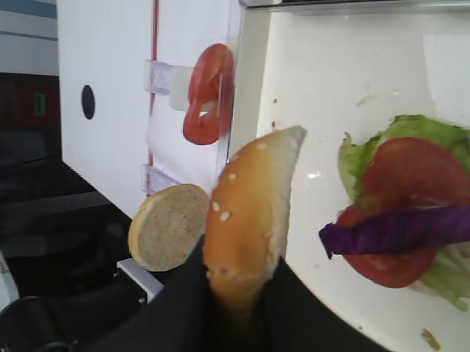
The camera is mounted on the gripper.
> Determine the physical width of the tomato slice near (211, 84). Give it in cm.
I'd put it at 3.8 cm.
